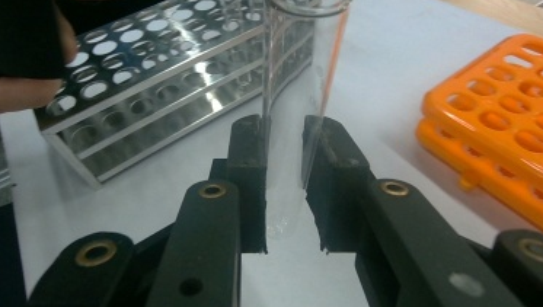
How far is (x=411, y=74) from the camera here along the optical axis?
1.008ft

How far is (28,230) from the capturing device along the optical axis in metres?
0.232

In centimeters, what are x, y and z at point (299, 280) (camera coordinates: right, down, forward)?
(1.7, 7.8, 19.7)

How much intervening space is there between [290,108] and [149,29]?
0.232 meters

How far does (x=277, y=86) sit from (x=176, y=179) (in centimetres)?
20.0

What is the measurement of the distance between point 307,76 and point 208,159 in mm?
204

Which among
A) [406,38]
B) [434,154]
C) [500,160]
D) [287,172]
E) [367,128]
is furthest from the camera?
[406,38]

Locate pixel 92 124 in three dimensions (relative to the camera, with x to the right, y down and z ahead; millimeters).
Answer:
(-137, -22, 236)

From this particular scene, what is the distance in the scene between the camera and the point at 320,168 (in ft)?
0.279

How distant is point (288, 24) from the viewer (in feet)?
0.194

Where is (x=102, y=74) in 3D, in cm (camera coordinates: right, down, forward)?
(-12.2, -5.7, 22.3)

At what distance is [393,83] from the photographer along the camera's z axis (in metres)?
0.301

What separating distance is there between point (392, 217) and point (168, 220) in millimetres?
195

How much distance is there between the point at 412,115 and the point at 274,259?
0.171 metres

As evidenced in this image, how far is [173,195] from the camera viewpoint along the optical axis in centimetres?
24.1

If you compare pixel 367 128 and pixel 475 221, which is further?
pixel 367 128

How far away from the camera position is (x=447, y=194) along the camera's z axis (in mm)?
226

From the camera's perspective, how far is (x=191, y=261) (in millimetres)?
52

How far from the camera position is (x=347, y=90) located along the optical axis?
30.0cm

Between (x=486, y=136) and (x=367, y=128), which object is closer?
(x=486, y=136)

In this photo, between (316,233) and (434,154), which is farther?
(434,154)

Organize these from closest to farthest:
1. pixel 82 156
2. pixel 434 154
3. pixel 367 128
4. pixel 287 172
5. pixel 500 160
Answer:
pixel 287 172 → pixel 500 160 → pixel 82 156 → pixel 434 154 → pixel 367 128

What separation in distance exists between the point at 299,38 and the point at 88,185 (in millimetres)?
252
